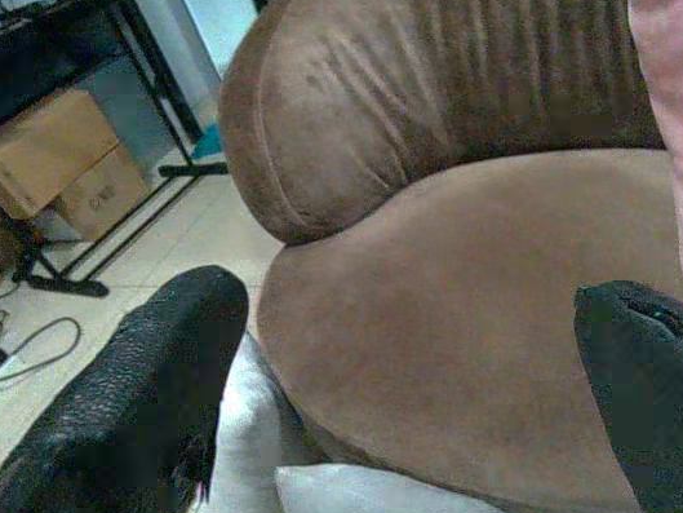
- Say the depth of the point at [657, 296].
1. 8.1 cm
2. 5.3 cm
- 1.
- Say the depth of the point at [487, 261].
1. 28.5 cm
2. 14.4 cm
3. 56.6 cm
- 3.
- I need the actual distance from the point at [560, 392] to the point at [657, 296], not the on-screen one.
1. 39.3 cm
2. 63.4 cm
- 1.
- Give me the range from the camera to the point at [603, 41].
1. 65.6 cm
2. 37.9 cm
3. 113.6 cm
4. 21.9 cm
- 1.
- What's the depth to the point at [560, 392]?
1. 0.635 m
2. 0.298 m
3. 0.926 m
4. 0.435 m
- 4.
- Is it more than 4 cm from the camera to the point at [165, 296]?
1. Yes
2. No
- 1.
